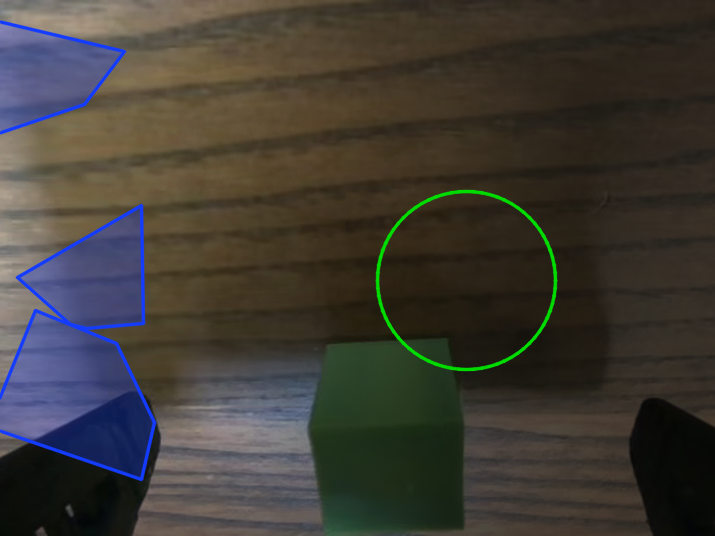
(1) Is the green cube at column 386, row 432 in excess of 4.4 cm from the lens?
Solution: yes
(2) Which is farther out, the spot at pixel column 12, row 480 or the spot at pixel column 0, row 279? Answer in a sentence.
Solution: Between the spot at pixel column 12, row 480 and the spot at pixel column 0, row 279, the object deeper in the scene is the spot at pixel column 0, row 279.
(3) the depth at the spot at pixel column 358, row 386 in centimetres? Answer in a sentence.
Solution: The spot at pixel column 358, row 386 has a depth from the camera of 9.0 cm.
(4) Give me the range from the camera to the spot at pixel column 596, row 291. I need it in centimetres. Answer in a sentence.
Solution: Along the camera's viewing axis, the spot at pixel column 596, row 291 is 10.0 cm out.
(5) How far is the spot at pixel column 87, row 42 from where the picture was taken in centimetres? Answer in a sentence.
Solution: The range from the camera to the spot at pixel column 87, row 42 is 9.0 cm.
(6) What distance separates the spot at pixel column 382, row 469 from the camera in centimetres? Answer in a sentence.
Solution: From the lens, the spot at pixel column 382, row 469 is about 8.4 cm away.
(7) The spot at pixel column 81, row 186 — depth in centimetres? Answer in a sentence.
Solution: From the look of it, the spot at pixel column 81, row 186 is 10.0 cm from the camera.
